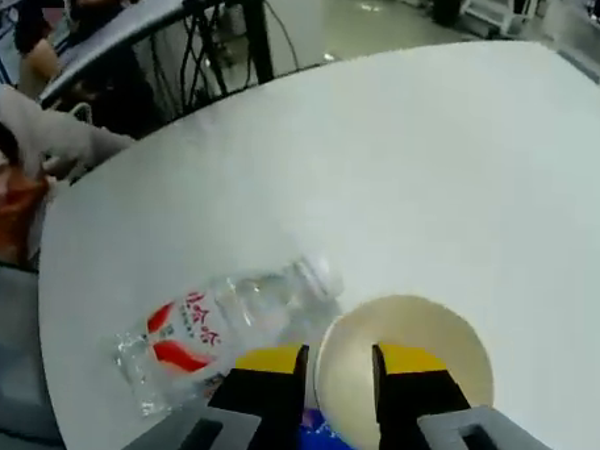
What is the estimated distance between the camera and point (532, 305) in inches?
6.20

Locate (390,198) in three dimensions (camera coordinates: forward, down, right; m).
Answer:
(0.226, -0.023, 0.076)

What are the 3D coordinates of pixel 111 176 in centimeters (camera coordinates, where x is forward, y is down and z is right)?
(28.6, -5.6, -23.8)

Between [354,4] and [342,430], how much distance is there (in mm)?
3650

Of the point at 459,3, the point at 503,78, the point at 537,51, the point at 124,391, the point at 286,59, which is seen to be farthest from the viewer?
the point at 459,3

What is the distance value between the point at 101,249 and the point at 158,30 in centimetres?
24.1

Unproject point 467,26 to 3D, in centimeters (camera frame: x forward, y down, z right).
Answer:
(192.9, -204.8, 166.3)

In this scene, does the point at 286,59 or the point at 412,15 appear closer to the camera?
the point at 286,59

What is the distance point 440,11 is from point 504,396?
3.166 m

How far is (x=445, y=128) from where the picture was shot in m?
0.267

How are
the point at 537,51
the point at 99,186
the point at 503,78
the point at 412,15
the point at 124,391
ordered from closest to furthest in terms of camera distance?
the point at 124,391 < the point at 99,186 < the point at 503,78 < the point at 537,51 < the point at 412,15

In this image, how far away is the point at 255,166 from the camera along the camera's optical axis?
0.854 feet

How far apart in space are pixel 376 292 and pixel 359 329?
3.55 inches

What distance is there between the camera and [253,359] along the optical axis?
0.297ft

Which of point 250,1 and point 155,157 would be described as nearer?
point 155,157

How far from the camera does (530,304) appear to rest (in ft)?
0.520

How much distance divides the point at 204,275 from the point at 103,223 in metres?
0.152

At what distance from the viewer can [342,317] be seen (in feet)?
0.336

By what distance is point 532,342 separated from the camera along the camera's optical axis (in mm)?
143

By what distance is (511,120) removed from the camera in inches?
10.61

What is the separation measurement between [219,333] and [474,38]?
10.201 ft

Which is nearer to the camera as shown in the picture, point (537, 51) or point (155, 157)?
point (155, 157)

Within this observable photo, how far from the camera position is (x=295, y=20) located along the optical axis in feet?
4.399
